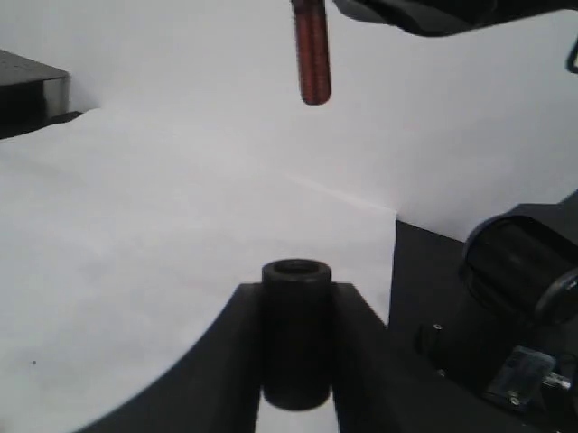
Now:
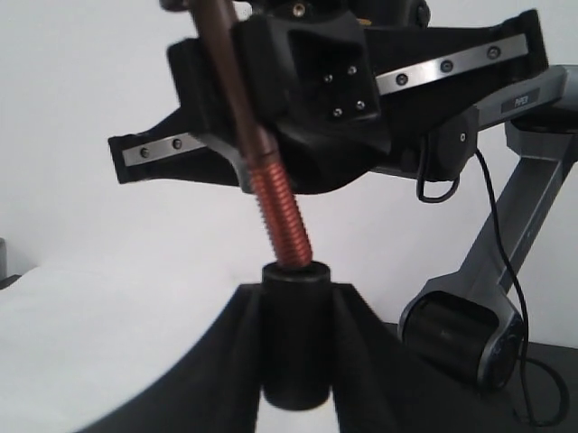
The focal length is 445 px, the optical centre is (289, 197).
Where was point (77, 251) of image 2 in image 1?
[138, 99]
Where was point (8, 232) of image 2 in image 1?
[74, 66]
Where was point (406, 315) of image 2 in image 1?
[480, 230]
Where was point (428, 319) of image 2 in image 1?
[500, 241]
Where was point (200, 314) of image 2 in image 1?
[251, 186]
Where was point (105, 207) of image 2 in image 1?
[170, 58]
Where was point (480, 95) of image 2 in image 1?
moved
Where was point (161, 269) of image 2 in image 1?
[217, 134]
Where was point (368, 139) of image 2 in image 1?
moved
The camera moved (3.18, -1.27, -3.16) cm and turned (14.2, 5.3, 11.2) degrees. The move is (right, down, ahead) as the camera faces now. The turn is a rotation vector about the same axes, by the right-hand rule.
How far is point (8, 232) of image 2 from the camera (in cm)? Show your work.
Same point in image 1: (74, 66)
Lens distortion: small
With the camera's turn undone = (74, 66) rotated by (-14.2, -5.3, -11.2) degrees = (17, 224)
Shift in x = 17 − 8 = 9 px, too small to triangulate
Depth by eye ≈ 82.4 cm
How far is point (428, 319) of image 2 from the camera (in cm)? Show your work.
Same point in image 1: (500, 241)
Lens distortion: small
With the camera's turn undone = (500, 241) rotated by (-14.2, -5.3, -11.2) degrees = (475, 313)
Shift in x = 475 − 428 = 47 px
Pixels from centre = 475 − 289 = 186 px
Depth = (focal length × move right − pixels from centre × move ahead) ÷ shift = (445 × 3.18 − 186 × (-3.16)) ÷ 47 = (1415.1 − (-587.76)) ÷ 47 = 2002.86 ÷ 47 = 42.6 cm
